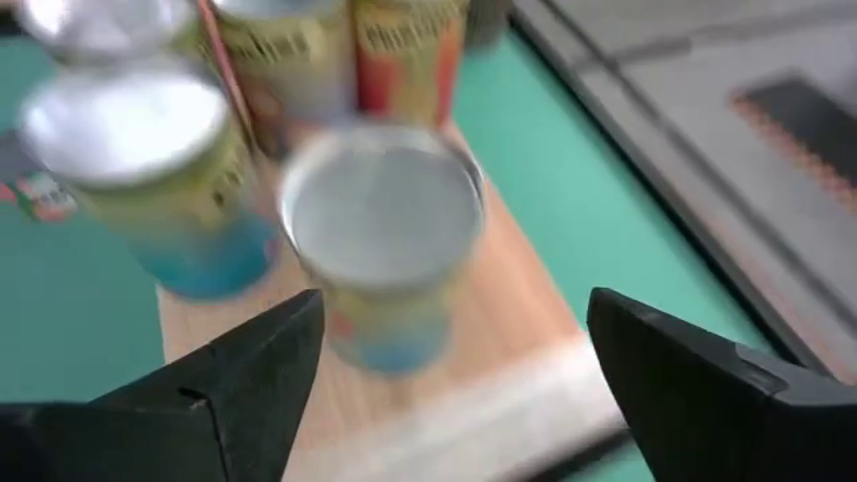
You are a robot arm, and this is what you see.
> Gripper aimed at the silver-topped can at <131, 134>, within 5 cm? (Y/N)
N
> how far forward along the gripper's pointing direction is the orange can at <409, 31> relative to the finger tips
Answer in cm. Tell me briefly.
Roughly 14.4 cm ahead of the tips.
> if the hand moves 3.4 cm straight ahead, does it still fall short of the silver-topped can at <131, 134>
(Y/N)
Y
